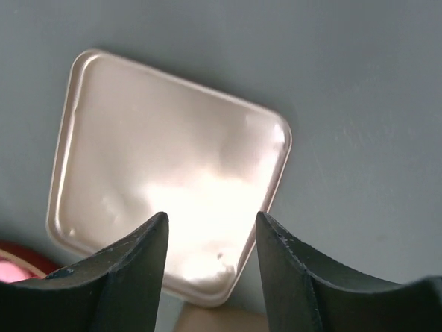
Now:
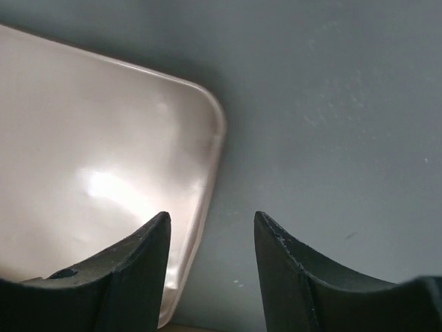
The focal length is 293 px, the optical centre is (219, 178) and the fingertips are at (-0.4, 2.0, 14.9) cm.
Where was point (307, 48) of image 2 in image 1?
[353, 92]
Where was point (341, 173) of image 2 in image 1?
[374, 185]
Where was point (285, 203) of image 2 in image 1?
[329, 205]
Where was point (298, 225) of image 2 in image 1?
[339, 225]
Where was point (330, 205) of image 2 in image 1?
[365, 210]
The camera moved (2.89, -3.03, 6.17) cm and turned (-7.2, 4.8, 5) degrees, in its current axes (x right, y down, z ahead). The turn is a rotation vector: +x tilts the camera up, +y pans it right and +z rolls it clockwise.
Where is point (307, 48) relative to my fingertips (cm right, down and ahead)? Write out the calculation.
In image 1: (353, 92)
Lens distortion: small, but the shift is too small to rely on once the turn is undone
Depth by eye: about 14.6 cm
Right of the camera: about 4.5 cm
Down from the camera: about -6.6 cm
From the fingertips = (right, down, depth) - fingertips = (4.5, -6.6, 14.6) - (-0.4, 2.0, 14.9) = (4.9, -8.6, -0.3) cm
Would closing now pinch that exact spot? no
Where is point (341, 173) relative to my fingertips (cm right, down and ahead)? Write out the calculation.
In image 1: (374, 185)
Lens distortion: small
Corrected for the turn = (374, 185) rotated by (7.2, -4.8, -5) degrees = (343, 136)
Shift in y = 136 - 173 = -37 px
Pixels from centre = 136 - 178 = -42 px
Depth = (focal length * move down - pixels from centre * move ahead) / shift = (293 * (-3.03) - (-42) * 6.17) / (-37) = (-887.79 - (-259.14)) / (-37) = -628.65 / (-37) = 17.0 cm
Right of the camera = (x - centre x) * depth / focal length = (341 - 219) * 17.0 / 293 = 7.1 cm
Down from the camera = (y - centre y) * depth / focal length = (173 - 178) * 17.0 / 293 = -0.3 cm
From the fingertips = (right, down, depth) - fingertips = (7.1, -0.3, 17.0) - (-0.4, 2.0, 14.9) = (7.5, -2.3, 2.1) cm
Would closing now pinch that exact spot? no
